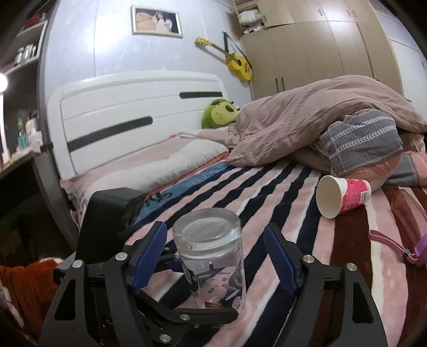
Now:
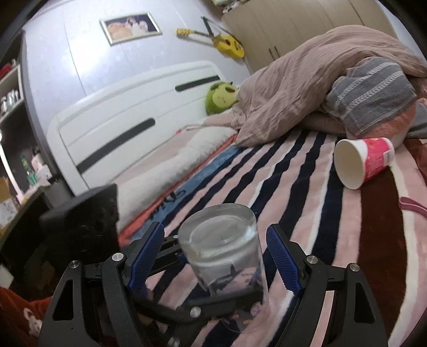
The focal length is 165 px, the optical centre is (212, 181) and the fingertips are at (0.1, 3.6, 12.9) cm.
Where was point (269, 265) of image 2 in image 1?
[248, 270]
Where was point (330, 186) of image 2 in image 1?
[309, 213]
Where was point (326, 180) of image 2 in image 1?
[306, 207]
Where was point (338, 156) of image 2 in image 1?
[320, 189]
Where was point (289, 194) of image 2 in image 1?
[272, 214]
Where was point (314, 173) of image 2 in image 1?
[296, 200]
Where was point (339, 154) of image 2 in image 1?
[321, 187]
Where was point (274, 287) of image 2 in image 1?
[252, 289]
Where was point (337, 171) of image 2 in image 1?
[317, 202]
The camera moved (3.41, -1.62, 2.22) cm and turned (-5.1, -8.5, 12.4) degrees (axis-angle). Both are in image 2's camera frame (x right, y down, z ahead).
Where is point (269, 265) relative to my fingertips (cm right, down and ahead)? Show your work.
Match in image 1: (248, 270)
Lens distortion: large, but it has little effect on this depth
Without the rotation = (248, 270) rotated by (5.1, 8.5, -12.4) degrees = (290, 244)
Parallax in x = 290 − 269 = 21 px
Pixels from centre = 290 − 212 = 78 px
Depth = (focal length × move right − pixels from centre × move ahead) / parallax = (165 × 3.41 − 78 × 2.22) / 21 = (562.65 − 173.16) / 21 = 389.49 / 21 = 18.5 cm
Right of the camera ≈ 7.3 cm
Down from the camera ≈ 10.8 cm
From the fingertips = (right, down, depth) − fingertips = (7.3, 10.8, 18.5) − (0.1, 3.6, 12.9) = (7.2, 7.2, 5.6) cm
Would closing now pinch that exact spot? no
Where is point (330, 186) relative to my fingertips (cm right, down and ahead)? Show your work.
Match in image 1: (309, 213)
Lens distortion: too large to triangulate
Estimated depth ≈ 23.4 cm
Right of the camera ≈ 20.6 cm
Down from the camera ≈ 0.8 cm
From the fingertips = (right, down, depth) − fingertips = (20.6, 0.8, 23.4) − (0.1, 3.6, 12.9) = (20.5, -2.8, 10.5) cm
Would closing now pinch that exact spot? no
